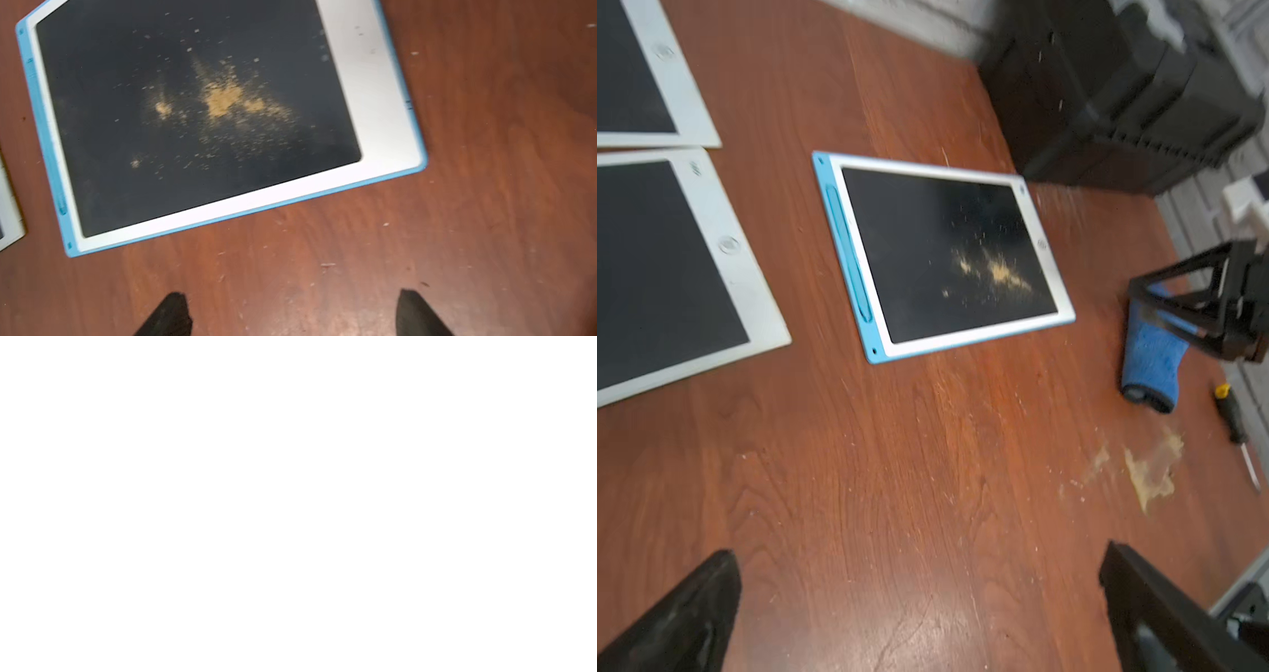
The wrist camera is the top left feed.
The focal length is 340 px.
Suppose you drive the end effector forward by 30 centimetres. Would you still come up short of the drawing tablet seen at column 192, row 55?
Nope.
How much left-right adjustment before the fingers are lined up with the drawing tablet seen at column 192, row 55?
6.7 centimetres to the left.
